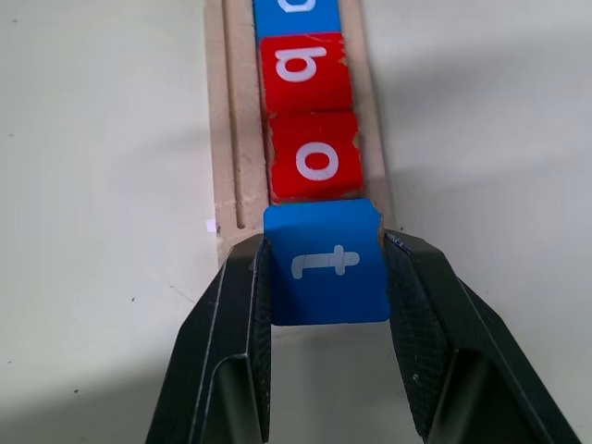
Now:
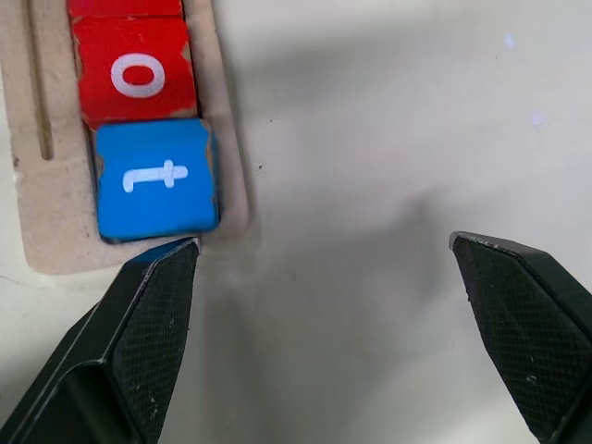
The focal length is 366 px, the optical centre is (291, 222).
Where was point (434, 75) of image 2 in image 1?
[566, 128]
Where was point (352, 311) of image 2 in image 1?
hidden
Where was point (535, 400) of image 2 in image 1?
on the gripper
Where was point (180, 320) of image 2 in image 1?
on the gripper
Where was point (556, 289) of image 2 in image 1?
on the gripper
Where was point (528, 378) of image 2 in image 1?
on the gripper
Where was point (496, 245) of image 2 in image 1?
on the gripper
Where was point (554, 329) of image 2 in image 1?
on the gripper
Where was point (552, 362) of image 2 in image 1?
on the gripper
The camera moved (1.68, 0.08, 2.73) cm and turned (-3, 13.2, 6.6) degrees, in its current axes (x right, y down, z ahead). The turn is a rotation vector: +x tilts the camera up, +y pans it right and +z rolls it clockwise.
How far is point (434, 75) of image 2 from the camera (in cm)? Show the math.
Same point in image 1: (566, 128)
Lens distortion: small
Without the rotation = (566, 128) rotated by (3, -13.2, -6.6) degrees = (443, 97)
Shift in y = 97 - 75 = 22 px
Pixels from centre = 97 - 222 = -125 px
Depth = (focal length * move down - pixels from centre * move ahead) / shift = (366 * 0.08 - (-125) * 2.73) / 22 = (29.28 - (-341.25)) / 22 = 370.53 / 22 = 16.8 cm
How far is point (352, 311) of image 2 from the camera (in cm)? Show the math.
Same point in image 1: hidden, so can't triangulate
Estimated depth ≈ 13.6 cm
